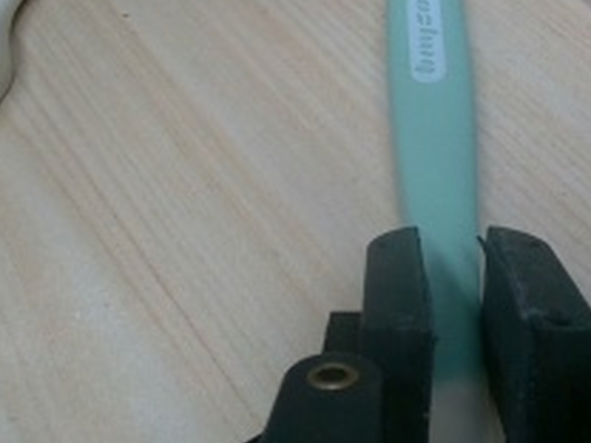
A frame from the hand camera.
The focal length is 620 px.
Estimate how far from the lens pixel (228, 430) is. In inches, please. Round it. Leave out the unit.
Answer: 4
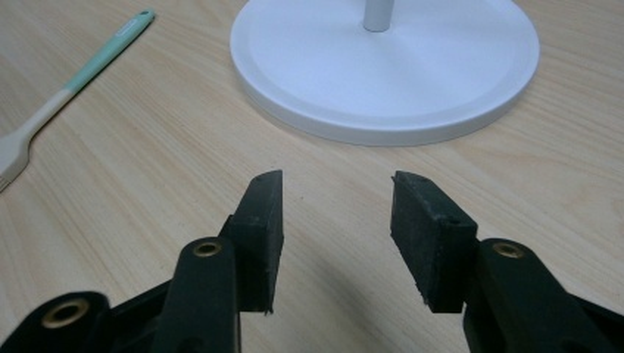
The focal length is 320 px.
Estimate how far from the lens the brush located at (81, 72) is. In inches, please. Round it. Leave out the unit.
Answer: 9
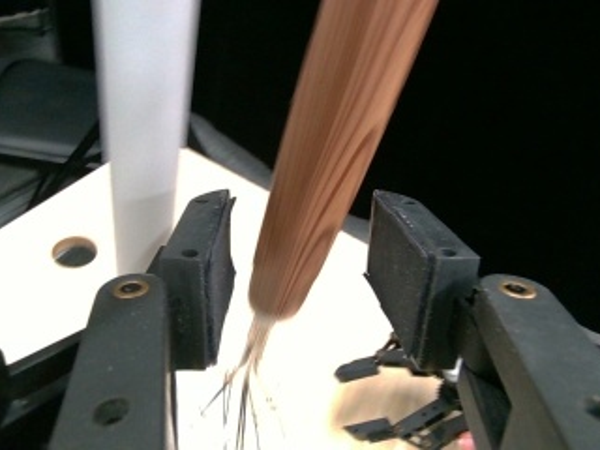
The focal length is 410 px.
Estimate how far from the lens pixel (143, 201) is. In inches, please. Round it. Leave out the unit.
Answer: 4
